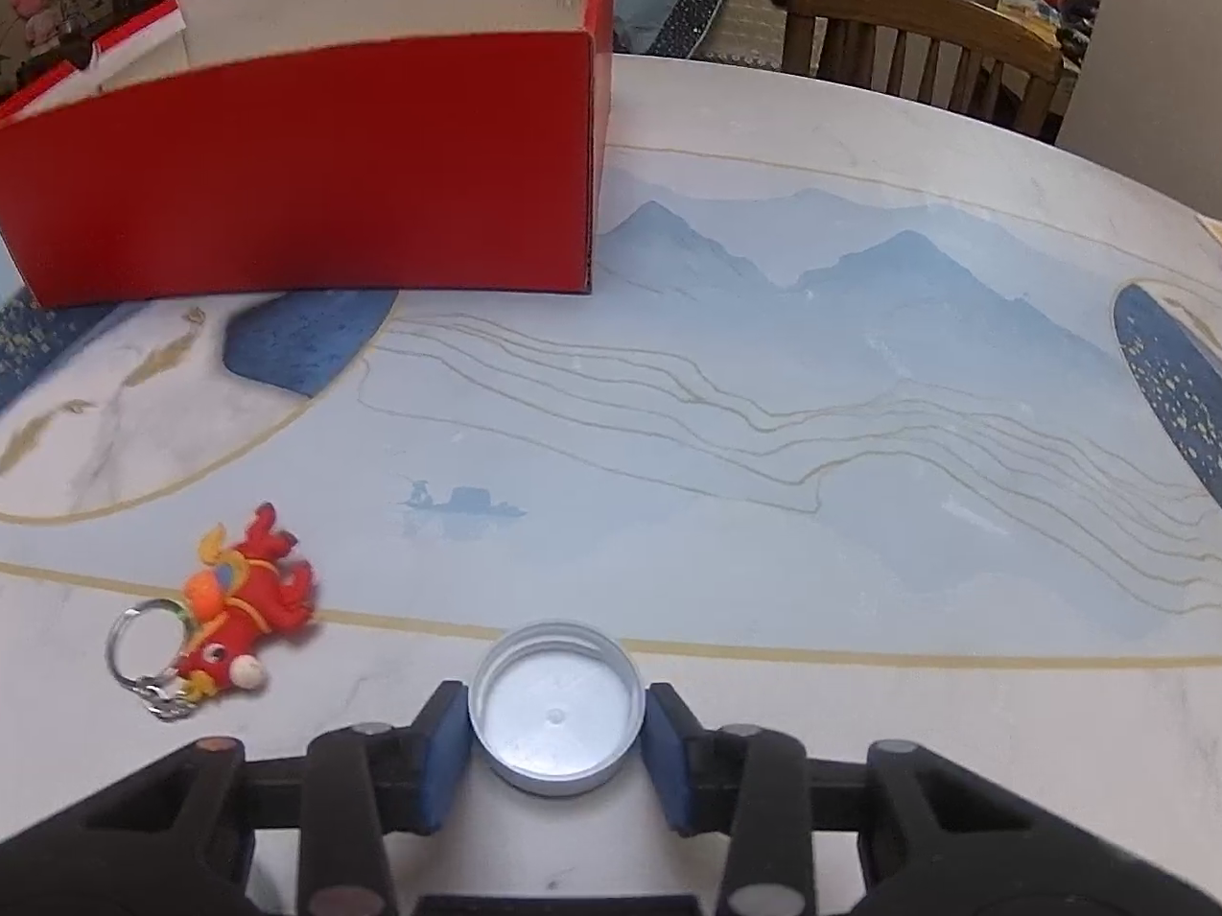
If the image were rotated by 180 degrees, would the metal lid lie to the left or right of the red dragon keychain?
left
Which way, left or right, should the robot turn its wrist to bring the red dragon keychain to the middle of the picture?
left
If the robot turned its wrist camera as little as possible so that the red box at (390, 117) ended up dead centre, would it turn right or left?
left
